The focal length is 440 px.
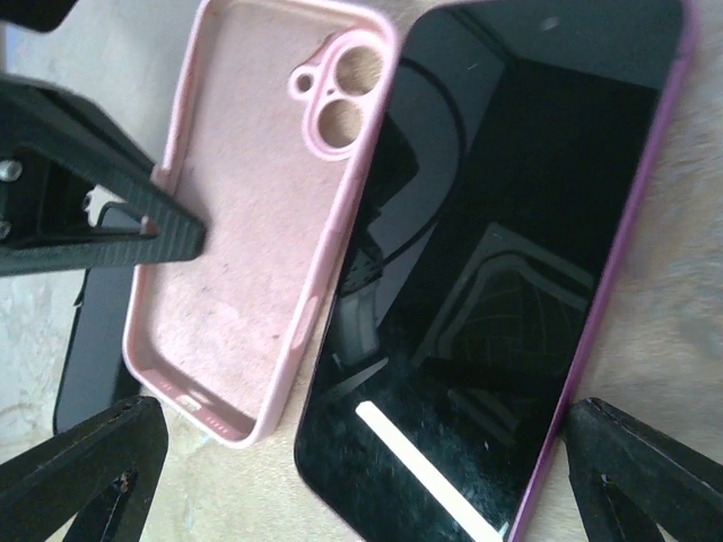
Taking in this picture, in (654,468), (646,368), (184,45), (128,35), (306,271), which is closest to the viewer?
(654,468)

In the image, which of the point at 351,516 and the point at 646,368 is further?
the point at 351,516

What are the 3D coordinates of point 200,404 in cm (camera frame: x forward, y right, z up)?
(16.9, -6.2, -5.2)

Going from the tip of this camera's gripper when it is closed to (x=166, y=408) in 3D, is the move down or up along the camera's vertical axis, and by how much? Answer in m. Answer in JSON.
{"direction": "down", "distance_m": 0.031}

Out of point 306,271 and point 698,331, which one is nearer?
point 698,331

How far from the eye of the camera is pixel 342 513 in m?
0.125

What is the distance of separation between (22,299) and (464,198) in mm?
418

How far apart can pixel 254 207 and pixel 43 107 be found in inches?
2.89

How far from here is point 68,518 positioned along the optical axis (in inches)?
2.64

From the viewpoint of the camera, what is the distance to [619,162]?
88 mm

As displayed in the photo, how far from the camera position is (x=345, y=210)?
12.8cm

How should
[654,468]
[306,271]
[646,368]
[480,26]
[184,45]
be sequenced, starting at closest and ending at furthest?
[654,468] < [646,368] < [480,26] < [306,271] < [184,45]

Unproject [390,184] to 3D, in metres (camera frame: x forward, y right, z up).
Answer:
(0.122, 0.008, 0.023)

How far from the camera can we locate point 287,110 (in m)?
0.148

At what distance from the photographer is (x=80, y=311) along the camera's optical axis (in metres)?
0.268

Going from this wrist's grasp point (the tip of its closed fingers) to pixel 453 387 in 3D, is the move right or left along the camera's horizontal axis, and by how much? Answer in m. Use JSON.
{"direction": "right", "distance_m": 0.021}

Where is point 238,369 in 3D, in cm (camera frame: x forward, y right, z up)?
(16.2, -4.5, -3.7)

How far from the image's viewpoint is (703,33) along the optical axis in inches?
3.41

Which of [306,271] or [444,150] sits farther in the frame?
[306,271]

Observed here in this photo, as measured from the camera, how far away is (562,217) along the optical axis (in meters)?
0.094

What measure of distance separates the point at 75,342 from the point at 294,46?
228 mm

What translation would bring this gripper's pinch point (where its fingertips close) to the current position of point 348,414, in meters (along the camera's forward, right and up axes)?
(0.031, -0.004, -0.009)

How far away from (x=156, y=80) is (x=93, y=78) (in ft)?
0.348

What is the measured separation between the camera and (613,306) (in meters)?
0.092

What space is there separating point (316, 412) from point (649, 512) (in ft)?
0.290

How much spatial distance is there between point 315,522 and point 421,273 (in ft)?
0.291

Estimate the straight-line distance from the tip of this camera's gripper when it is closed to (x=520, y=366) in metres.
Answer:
0.036
